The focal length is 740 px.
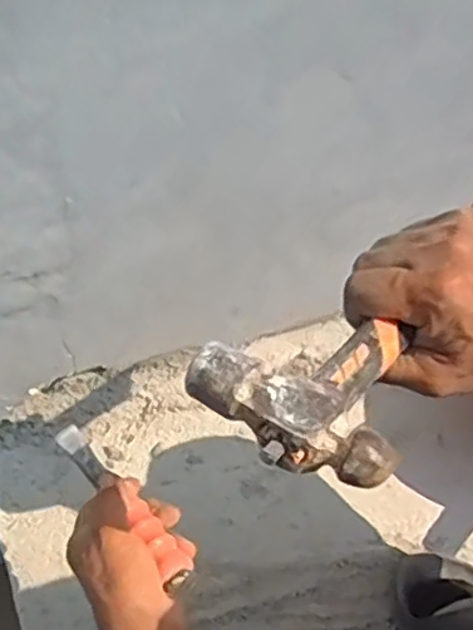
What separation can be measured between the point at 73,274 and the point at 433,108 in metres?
0.313

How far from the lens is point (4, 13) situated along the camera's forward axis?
406 mm

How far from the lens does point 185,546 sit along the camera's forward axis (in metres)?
0.532

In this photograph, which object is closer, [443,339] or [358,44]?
[443,339]

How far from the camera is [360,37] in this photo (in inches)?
21.24

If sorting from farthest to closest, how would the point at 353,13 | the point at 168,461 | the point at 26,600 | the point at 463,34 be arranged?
the point at 168,461, the point at 26,600, the point at 463,34, the point at 353,13

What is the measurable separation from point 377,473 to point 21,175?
12.21 inches

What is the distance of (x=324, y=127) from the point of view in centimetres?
59.1

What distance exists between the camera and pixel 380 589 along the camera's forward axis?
0.801m

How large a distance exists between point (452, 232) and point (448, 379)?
0.262ft

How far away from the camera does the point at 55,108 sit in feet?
1.548

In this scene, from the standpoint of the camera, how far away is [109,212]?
1.893ft

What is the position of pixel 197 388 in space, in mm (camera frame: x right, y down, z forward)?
(-21, 39, 388)

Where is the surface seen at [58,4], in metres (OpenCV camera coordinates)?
(-0.096, -0.162, 0.418)

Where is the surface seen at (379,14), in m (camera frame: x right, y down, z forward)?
(0.087, -0.186, 0.530)

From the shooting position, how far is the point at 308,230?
724 millimetres

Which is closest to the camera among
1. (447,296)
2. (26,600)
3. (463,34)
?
(447,296)

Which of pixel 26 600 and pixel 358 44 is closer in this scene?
pixel 358 44

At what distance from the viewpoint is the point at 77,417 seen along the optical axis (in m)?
0.860

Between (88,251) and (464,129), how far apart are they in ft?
1.095

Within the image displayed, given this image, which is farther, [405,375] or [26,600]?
[26,600]

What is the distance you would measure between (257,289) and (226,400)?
1.354 feet

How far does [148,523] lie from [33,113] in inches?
11.53
